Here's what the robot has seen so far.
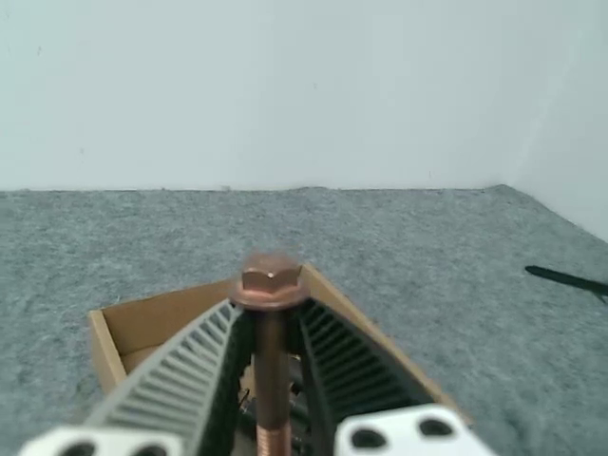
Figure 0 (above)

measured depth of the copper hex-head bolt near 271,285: 110 millimeters.
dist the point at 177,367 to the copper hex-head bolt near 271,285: 31 millimeters.
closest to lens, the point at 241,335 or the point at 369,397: The point at 369,397.
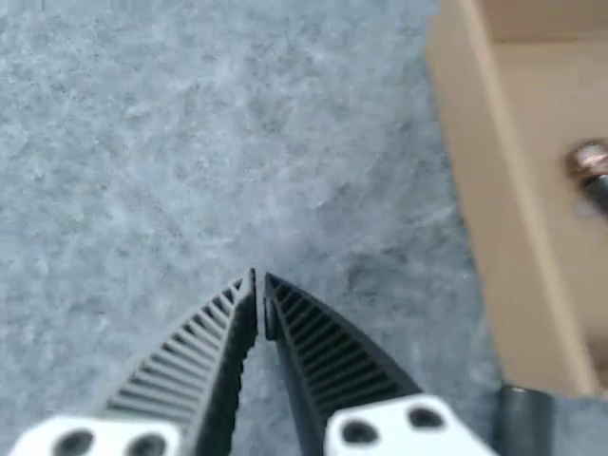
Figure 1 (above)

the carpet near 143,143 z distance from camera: 170 millimeters.
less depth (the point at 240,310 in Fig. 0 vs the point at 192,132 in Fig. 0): The point at 240,310 in Fig. 0.
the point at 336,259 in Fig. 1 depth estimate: 163 millimeters.
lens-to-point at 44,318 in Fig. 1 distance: 153 millimeters.
